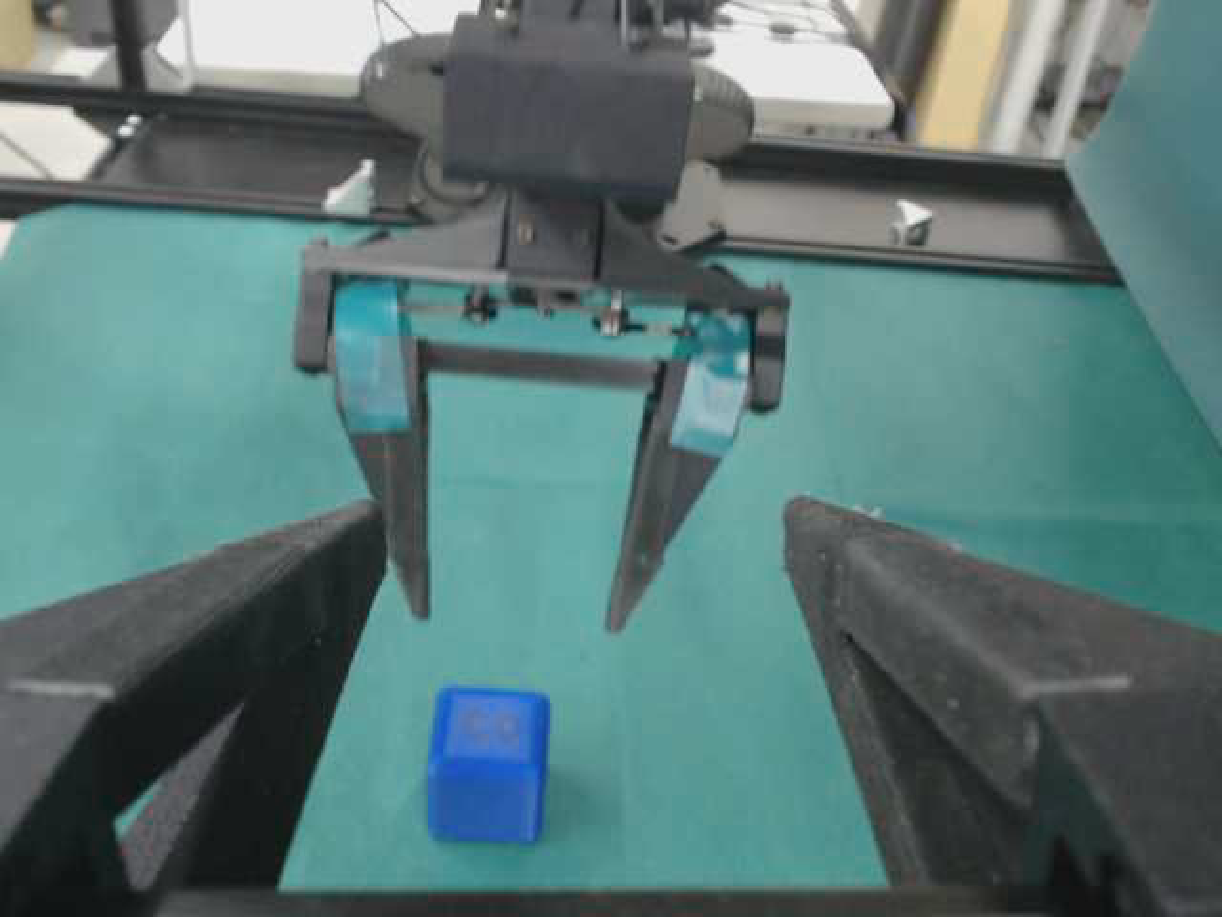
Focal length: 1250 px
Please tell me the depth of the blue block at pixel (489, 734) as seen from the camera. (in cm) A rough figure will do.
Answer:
About 41cm.
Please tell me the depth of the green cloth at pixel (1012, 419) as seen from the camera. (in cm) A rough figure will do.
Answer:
About 65cm.
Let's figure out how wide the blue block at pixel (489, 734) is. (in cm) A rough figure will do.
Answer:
roughly 4cm
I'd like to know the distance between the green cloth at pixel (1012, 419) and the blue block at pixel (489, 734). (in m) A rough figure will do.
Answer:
It comes to 0.37m.
